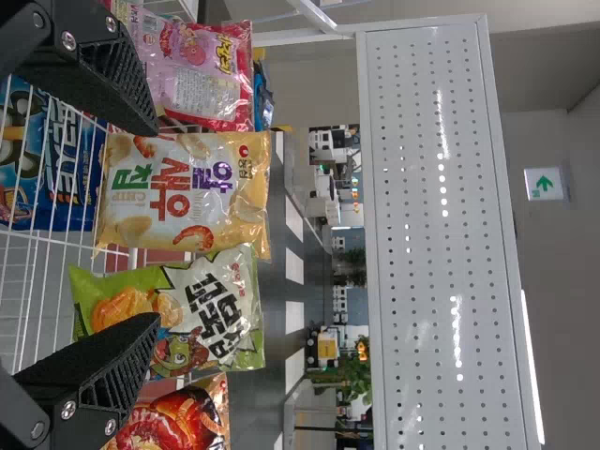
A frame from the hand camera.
(1) need width of the yellow snack bag
Solution: 21.0 centimetres.
(2) What's the distance from my viewpoint to the yellow snack bag?
Solution: 46.8 centimetres.
